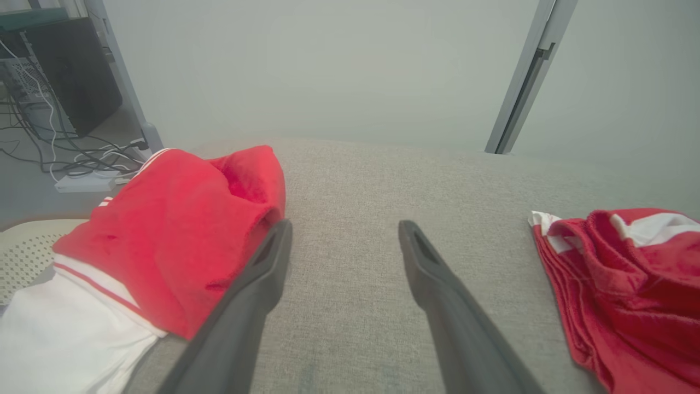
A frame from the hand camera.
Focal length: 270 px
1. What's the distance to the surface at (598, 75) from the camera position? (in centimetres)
56.9 centimetres
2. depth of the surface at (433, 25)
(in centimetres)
55.3 centimetres
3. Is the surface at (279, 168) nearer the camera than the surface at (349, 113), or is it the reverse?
the surface at (279, 168)
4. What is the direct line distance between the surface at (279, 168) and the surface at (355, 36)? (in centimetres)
51.1 centimetres
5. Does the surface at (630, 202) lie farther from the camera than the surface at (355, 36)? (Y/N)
N
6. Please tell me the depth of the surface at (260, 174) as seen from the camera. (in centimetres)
19.3 centimetres
